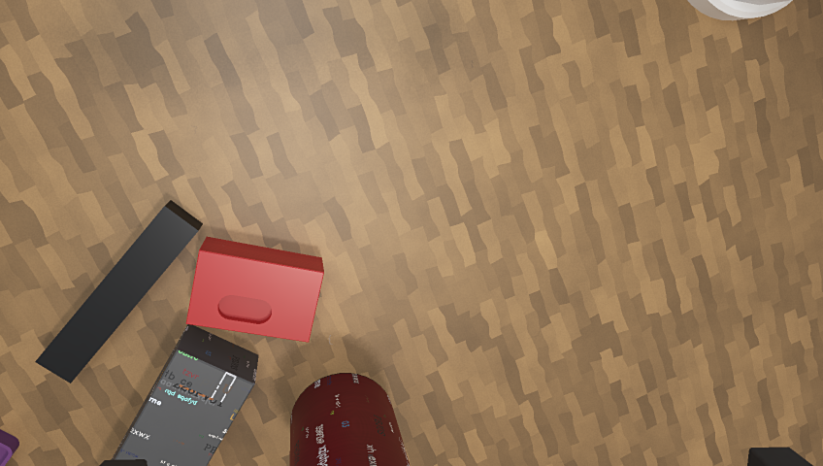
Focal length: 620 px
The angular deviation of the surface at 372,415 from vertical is 0°.
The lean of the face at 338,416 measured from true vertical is 0°.
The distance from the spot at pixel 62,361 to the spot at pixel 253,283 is 11.6 centimeters.
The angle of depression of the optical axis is 73°.
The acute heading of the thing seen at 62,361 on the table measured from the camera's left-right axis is 48°.
